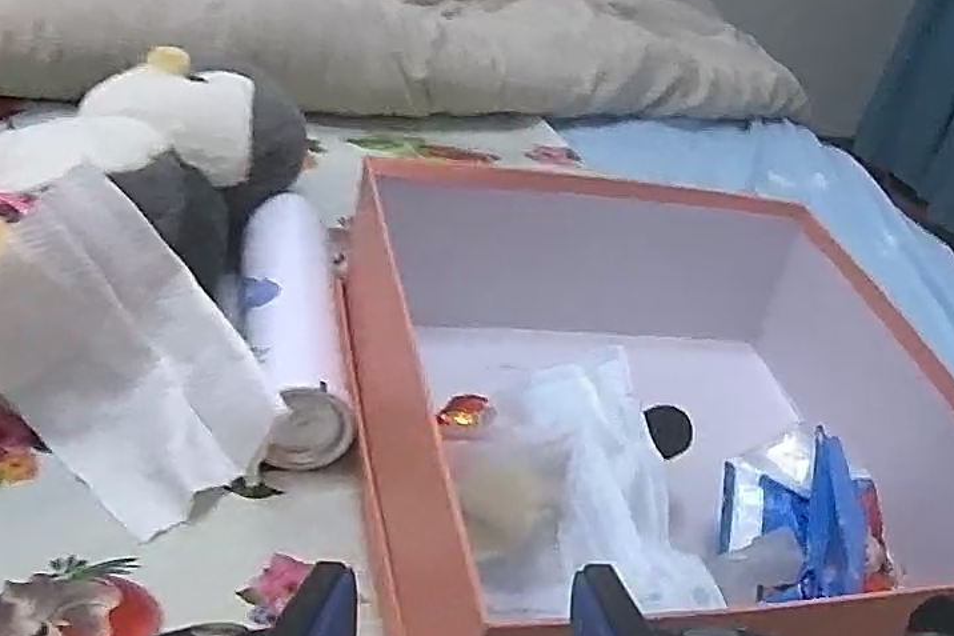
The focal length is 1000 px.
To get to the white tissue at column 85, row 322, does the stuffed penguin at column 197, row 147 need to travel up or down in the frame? down
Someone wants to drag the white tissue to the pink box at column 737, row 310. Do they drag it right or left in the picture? right
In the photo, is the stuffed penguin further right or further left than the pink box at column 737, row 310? left
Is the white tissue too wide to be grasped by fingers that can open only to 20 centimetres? No
